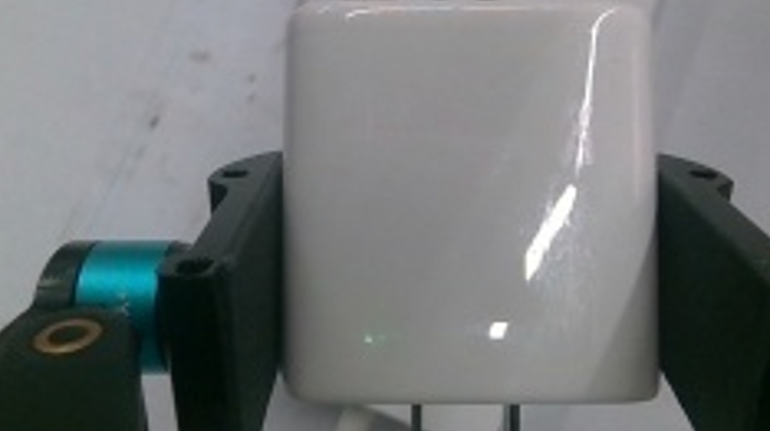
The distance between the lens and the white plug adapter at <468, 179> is 4 in.
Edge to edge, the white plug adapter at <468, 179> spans 2 in.
